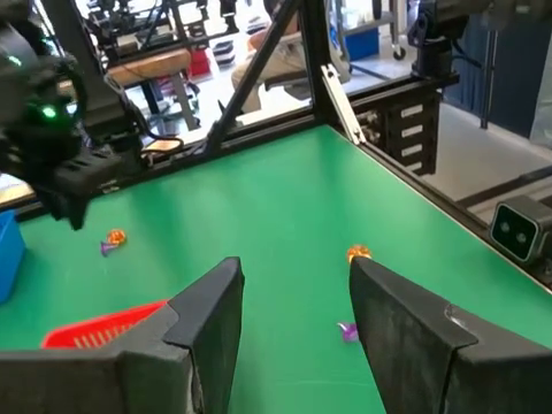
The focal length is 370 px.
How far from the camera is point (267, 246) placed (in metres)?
0.433

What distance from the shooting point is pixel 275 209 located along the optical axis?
49.3 centimetres

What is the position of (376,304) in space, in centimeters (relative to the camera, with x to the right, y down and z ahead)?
(2.3, 2.2, 8.6)

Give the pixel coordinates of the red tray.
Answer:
(108, 328)

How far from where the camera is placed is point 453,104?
2352 millimetres

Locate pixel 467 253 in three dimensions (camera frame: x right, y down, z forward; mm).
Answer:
(184, 45, 364)

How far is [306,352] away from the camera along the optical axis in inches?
12.05

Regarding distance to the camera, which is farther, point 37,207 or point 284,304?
point 37,207

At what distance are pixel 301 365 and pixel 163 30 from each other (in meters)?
1.972

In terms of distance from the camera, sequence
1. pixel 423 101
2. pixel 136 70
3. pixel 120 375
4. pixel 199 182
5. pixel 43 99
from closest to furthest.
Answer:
pixel 120 375
pixel 43 99
pixel 199 182
pixel 423 101
pixel 136 70

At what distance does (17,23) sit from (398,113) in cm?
60.6

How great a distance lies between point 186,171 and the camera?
64.7 centimetres

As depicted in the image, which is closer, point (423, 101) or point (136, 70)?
point (423, 101)

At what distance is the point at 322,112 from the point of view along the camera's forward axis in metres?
0.674

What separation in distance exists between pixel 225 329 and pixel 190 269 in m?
0.355

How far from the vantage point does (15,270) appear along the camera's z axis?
0.469m

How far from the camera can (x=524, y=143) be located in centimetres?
194.9

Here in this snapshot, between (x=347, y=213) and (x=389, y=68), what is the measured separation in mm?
3171
